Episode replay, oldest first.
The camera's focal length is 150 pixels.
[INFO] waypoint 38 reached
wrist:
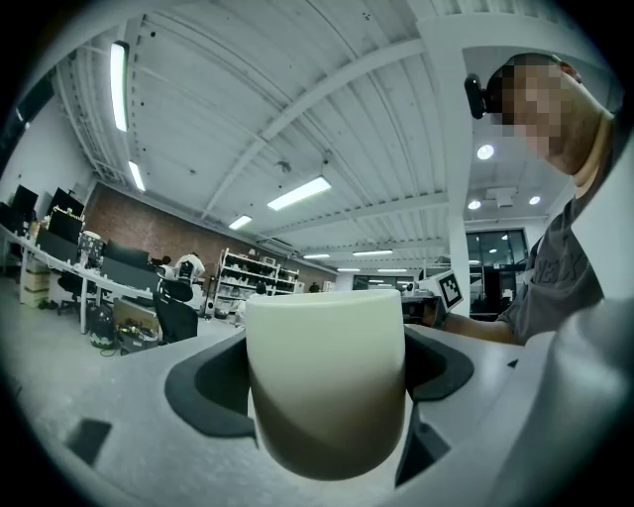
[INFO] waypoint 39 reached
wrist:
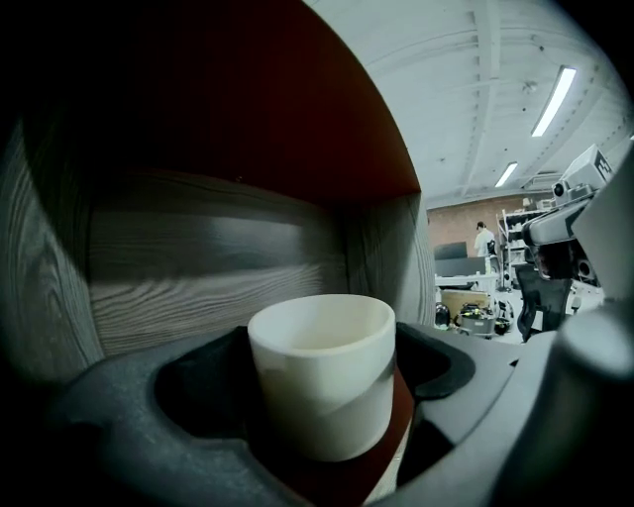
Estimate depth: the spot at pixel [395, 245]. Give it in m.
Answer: 0.21 metres, roughly.
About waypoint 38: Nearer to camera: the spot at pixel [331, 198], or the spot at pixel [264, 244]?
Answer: Going with the spot at pixel [331, 198].
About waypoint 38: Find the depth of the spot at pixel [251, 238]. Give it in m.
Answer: Estimated at 5.11 metres.
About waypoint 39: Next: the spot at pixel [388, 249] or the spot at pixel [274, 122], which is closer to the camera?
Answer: The closer one is the spot at pixel [274, 122].
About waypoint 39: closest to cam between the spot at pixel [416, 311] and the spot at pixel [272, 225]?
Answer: Closer: the spot at pixel [272, 225]
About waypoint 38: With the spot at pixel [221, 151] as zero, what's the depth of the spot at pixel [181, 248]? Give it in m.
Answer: The spot at pixel [181, 248] is 1.84 metres farther back.
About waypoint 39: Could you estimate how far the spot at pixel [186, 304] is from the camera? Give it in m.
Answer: The depth is 0.09 metres.
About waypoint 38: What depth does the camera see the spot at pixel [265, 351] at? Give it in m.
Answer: 0.06 metres or so.
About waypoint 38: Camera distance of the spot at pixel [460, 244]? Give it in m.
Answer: 1.89 metres or so.
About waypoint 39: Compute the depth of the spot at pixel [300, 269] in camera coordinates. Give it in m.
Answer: Its depth is about 0.18 metres.
